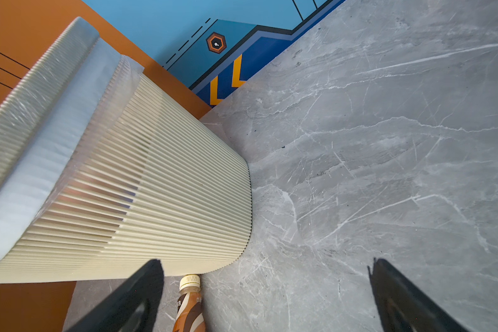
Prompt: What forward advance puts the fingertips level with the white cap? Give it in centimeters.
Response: Approx. 15.9 centimetres

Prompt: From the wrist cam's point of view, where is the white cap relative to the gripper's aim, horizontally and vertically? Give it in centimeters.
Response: 12.1 centimetres to the left, then 25.0 centimetres down

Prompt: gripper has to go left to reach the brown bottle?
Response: Yes

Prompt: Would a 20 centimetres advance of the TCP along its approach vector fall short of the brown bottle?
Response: No

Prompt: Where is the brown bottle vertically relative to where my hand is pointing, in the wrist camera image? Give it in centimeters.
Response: 25.4 centimetres down

